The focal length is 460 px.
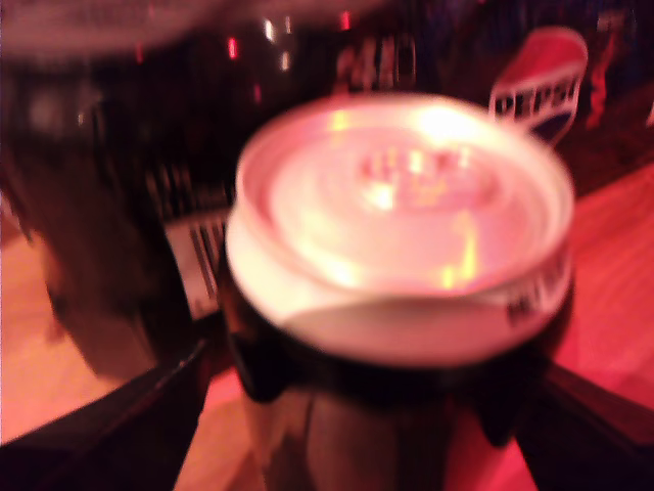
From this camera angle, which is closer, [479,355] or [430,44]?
[479,355]

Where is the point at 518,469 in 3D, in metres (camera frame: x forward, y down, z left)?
(0.154, 0.072, -0.061)

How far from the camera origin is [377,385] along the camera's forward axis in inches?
2.49

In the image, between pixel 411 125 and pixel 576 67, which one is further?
pixel 576 67

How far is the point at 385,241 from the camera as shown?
6.5 cm

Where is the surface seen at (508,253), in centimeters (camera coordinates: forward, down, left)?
(6.4, 0.0, -2.4)

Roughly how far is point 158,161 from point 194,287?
0.142 ft

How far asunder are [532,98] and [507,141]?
0.129 metres

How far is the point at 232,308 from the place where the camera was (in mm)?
80

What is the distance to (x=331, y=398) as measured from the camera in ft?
0.221

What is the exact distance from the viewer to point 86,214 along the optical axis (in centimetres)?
12.2

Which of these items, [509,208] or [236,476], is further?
[236,476]

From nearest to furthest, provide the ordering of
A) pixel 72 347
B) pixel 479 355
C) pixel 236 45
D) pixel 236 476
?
pixel 479 355, pixel 236 45, pixel 236 476, pixel 72 347

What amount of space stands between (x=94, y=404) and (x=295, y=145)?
66 millimetres

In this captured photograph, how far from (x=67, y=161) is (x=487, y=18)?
142mm

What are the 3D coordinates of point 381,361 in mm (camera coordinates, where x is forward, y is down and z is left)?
(61, 15, -6)

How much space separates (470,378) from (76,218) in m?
0.109

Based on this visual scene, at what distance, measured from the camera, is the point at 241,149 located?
0.430 ft

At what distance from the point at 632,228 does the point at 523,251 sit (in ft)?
0.750

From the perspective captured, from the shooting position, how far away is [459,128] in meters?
0.088

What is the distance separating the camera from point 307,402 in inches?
2.81

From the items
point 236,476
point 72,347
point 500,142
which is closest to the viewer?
point 500,142

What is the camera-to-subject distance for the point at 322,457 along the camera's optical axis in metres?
0.080
